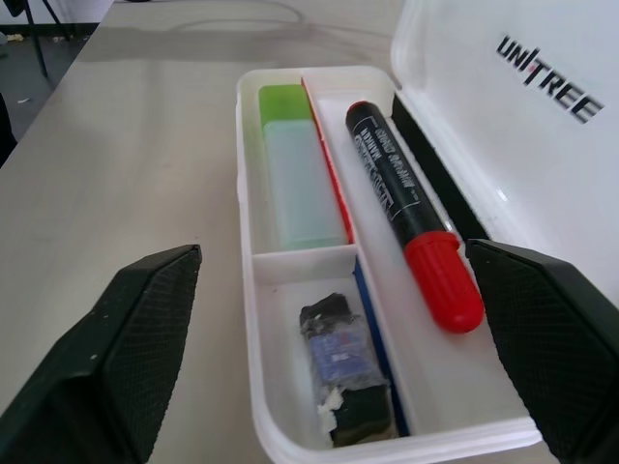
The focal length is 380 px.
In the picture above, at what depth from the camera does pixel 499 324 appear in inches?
3.38

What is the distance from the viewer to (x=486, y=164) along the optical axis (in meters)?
0.153

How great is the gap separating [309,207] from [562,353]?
11.4 centimetres

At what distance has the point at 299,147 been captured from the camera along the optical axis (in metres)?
0.193

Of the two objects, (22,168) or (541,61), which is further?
(22,168)

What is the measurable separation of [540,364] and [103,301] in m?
0.080

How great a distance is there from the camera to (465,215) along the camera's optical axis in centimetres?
15.4

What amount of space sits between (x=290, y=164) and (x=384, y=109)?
0.250 feet

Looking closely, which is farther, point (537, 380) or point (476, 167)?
point (476, 167)

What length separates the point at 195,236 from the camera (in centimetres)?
17.4

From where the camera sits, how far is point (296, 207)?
0.544ft

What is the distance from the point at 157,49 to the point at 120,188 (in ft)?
0.546

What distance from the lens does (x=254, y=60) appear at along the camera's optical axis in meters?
0.292

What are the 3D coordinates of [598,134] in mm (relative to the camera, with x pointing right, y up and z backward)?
(79, 27, -102)

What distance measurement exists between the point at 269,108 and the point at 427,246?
12.2 cm

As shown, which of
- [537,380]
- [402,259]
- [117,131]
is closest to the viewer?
[537,380]

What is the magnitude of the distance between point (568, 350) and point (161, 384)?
0.073 metres

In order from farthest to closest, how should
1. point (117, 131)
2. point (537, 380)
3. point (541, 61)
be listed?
1. point (117, 131)
2. point (541, 61)
3. point (537, 380)

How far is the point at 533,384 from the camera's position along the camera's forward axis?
73 millimetres

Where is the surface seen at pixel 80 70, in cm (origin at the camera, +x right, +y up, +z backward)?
(-16.9, 12.3, -28.3)

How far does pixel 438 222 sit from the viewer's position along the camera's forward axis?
0.148m

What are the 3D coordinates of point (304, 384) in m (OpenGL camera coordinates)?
(0.000, -0.049, -0.123)

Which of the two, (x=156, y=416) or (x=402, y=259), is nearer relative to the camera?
(x=156, y=416)
